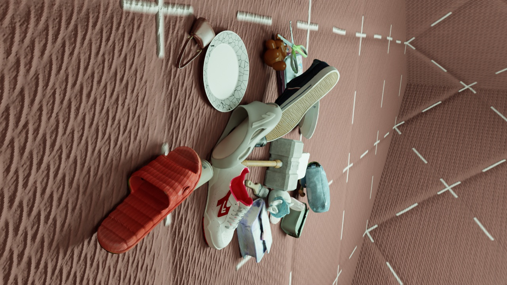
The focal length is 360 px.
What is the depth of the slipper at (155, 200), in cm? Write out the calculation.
Edge pixels: (98, 242), (196, 152)
Physical size across the view ≈ 24.3 cm
Size in the image = sqrt((196 - 98)^2 + (242 - 152)^2) = 133 px
Depth = focal length * physical size / size in the image = 360 * 24.3 / 133 = 65.8 cm
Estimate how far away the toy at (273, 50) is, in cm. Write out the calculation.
Edge pixels: (278, 34), (275, 70)
Physical size across the view ≈ 10.3 cm
Size in the image = sqrt((278 - 275)^2 + (70 - 34)^2) = 36 px
Depth = focal length * physical size / size in the image = 360 * 10.3 / 36 = 103.0 cm
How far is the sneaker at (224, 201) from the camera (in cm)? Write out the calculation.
Edge pixels: (234, 166), (221, 249)
Physical size across the view ≈ 21.0 cm
Size in the image = sqrt((234 - 221)^2 + (249 - 166)^2) = 84 px
Depth = focal length * physical size / size in the image = 360 * 21.0 / 84 = 90.0 cm
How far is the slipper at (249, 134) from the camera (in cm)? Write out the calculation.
Edge pixels: (272, 102), (213, 167)
Physical size across the view ≈ 22.0 cm
Size in the image = sqrt((272 - 213)^2 + (167 - 102)^2) = 88 px
Depth = focal length * physical size / size in the image = 360 * 22.0 / 88 = 90.0 cm
